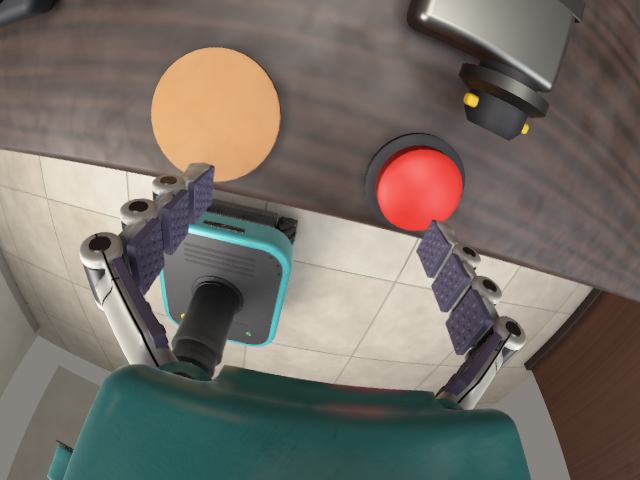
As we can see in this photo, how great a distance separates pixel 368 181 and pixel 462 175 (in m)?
0.066

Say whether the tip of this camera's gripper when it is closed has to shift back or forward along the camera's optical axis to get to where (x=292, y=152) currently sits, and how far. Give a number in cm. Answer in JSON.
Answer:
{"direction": "forward", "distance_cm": 3.3}

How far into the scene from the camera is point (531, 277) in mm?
1215

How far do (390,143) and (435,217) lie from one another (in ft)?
0.187

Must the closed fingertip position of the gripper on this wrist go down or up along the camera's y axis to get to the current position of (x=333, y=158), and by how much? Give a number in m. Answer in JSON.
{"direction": "up", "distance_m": 0.037}

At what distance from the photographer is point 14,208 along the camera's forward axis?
1061 millimetres

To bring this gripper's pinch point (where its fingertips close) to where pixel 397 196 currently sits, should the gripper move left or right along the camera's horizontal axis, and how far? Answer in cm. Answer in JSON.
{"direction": "right", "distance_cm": 4.7}

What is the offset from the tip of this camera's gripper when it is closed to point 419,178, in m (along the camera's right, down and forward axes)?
(0.060, -0.022, 0.020)

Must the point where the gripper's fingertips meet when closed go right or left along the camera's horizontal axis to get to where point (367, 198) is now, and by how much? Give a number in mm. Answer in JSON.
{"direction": "right", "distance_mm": 31}

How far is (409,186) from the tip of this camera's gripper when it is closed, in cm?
6.1

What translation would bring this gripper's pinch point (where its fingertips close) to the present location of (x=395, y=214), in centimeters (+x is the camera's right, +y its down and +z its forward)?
(4.7, -0.1, 3.5)

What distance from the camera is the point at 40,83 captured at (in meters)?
0.138

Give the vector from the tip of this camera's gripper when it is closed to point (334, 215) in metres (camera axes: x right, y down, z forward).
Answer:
(0.009, -0.002, 0.062)

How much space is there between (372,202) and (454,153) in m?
0.065

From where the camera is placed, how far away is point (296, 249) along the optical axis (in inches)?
45.38

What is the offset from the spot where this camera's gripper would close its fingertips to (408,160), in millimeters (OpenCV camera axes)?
(51, -32, 15)

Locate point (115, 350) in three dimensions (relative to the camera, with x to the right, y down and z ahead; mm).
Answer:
(-1581, 854, 1756)

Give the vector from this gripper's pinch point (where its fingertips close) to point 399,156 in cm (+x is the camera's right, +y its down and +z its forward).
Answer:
(4.7, -3.5, 1.7)

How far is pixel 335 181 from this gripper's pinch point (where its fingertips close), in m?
0.050

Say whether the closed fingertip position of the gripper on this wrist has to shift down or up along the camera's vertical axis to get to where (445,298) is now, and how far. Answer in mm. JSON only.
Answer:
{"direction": "down", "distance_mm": 42}
